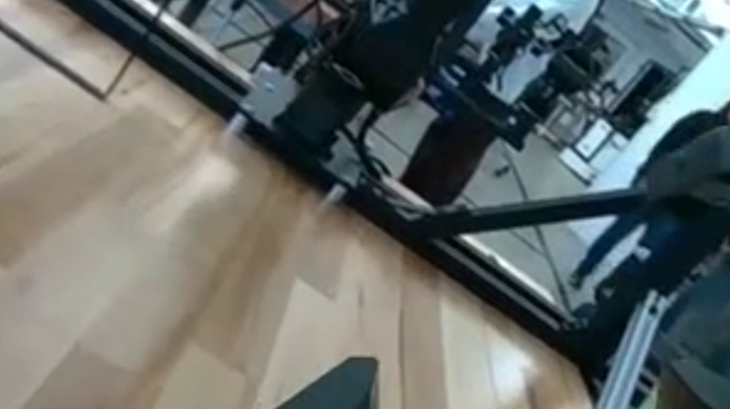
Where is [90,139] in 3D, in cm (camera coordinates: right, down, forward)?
(-17.7, -4.1, 54.9)

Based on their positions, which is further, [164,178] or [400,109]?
[400,109]

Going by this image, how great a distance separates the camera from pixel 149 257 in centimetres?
47.2

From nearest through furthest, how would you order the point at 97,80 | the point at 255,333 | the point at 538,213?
the point at 255,333 < the point at 97,80 < the point at 538,213

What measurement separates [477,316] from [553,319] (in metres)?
0.11

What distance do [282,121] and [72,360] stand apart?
422 mm

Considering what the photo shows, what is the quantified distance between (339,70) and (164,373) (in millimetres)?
408

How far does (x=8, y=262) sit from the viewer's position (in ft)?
1.29

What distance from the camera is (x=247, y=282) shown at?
51.8 cm

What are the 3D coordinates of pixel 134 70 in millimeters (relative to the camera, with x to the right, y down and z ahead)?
(-189, -111, 701)

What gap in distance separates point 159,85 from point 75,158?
20.5cm

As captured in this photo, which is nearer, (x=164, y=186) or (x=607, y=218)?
(x=164, y=186)

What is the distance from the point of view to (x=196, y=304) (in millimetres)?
459

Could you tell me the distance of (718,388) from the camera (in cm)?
8.9

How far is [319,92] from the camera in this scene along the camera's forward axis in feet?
2.45

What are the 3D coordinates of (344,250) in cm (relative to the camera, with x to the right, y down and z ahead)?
(-1.5, 3.8, 65.8)

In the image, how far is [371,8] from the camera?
71.8 cm

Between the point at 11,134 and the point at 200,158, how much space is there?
0.532 ft

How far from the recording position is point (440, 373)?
57.7cm

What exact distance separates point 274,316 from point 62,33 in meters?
0.32

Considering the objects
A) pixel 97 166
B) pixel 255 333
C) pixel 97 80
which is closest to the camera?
pixel 255 333

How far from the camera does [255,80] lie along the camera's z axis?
2.636 feet

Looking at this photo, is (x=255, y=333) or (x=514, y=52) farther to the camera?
(x=514, y=52)
